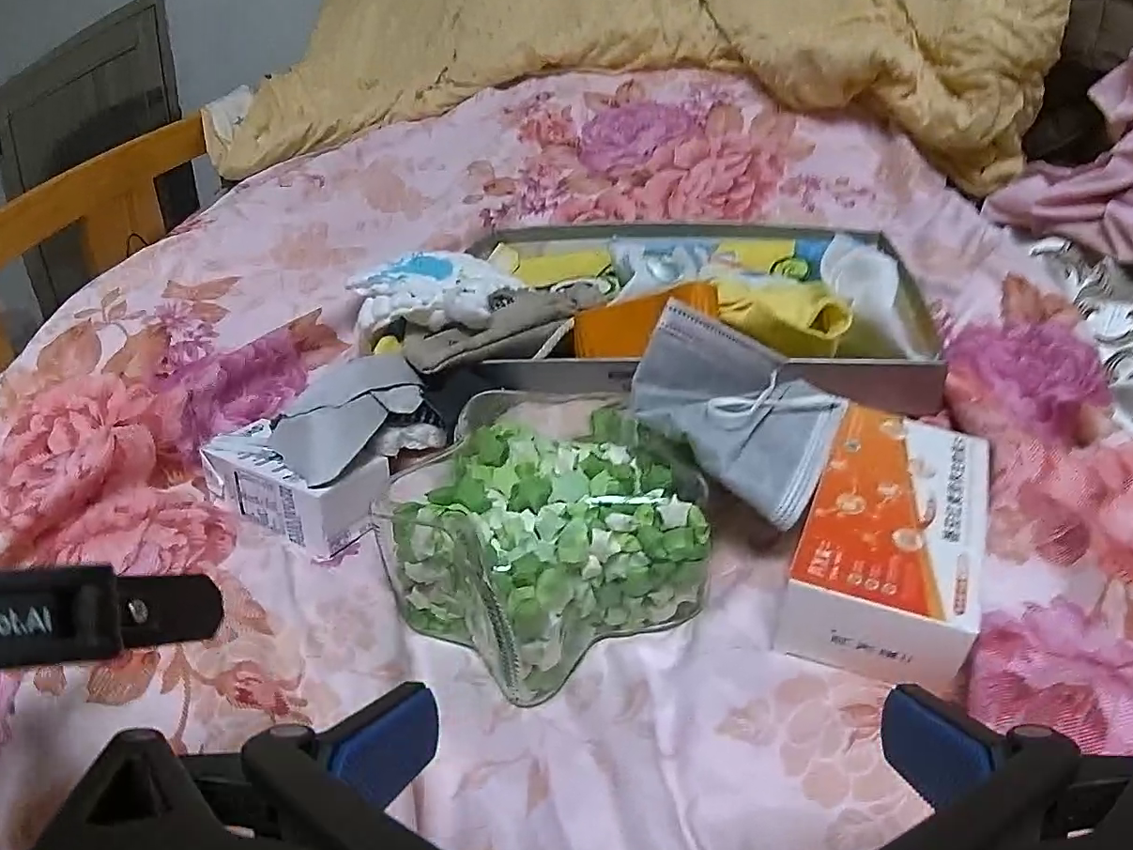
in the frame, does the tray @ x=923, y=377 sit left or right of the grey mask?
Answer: right
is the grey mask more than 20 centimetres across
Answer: No
